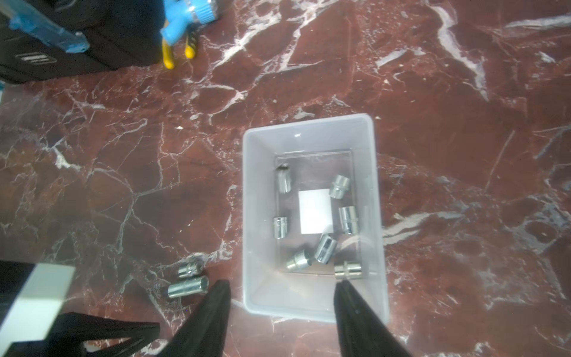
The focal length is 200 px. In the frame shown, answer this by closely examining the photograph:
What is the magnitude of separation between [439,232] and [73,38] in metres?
0.471

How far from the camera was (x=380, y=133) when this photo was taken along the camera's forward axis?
222 millimetres

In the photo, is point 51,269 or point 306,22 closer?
point 51,269

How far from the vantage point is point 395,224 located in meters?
0.207

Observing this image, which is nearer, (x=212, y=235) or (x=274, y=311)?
(x=274, y=311)

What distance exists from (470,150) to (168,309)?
1.275ft

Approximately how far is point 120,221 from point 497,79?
491mm

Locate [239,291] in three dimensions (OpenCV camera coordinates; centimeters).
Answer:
(-4.9, 13.0, 24.2)

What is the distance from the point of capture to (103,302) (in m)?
0.291

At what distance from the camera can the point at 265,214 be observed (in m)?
0.210

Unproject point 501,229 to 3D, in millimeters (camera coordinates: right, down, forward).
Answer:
(204, 46, 184)

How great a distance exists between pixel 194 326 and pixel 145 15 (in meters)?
0.370

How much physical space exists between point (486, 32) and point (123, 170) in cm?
48.6

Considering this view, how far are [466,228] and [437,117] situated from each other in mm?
106

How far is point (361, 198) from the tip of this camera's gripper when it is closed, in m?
0.135

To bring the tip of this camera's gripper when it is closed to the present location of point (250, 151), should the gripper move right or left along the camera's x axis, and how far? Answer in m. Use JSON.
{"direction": "left", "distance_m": 0.028}

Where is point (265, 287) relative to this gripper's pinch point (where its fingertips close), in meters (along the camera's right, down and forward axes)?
(-0.014, 0.049, 0.097)

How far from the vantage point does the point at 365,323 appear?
6.7 centimetres

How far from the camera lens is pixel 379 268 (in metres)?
0.146

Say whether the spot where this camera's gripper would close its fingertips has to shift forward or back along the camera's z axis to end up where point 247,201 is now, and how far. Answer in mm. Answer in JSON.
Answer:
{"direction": "forward", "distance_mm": 81}

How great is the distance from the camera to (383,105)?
22.5 centimetres

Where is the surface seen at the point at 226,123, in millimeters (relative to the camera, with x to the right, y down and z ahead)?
(-73, -66, 274)

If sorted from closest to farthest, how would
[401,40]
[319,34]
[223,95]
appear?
[401,40] → [319,34] → [223,95]

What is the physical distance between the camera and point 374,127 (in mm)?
224

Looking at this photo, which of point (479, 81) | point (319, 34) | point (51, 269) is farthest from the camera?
point (319, 34)

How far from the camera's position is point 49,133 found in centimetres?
37.1

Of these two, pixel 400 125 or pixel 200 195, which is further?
pixel 200 195
